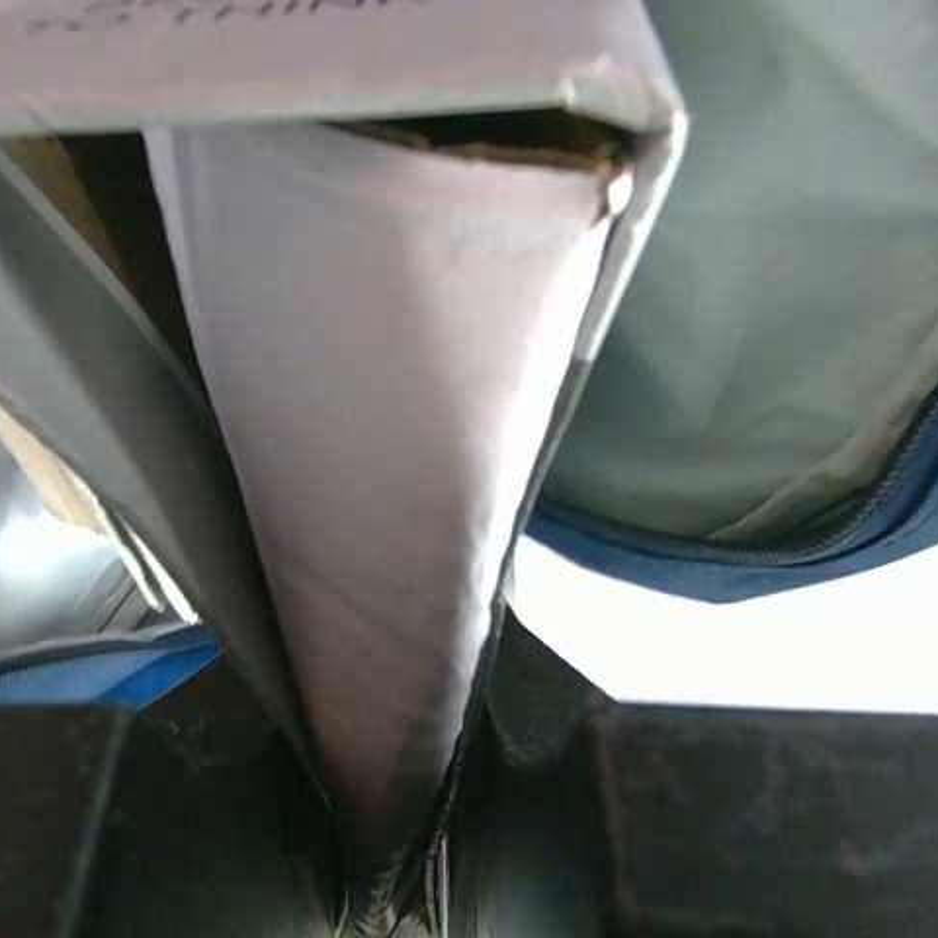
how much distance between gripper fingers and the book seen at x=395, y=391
Roughly 9.4 cm.

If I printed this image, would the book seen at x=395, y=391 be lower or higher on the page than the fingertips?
Higher.

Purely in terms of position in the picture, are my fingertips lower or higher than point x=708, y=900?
Higher.

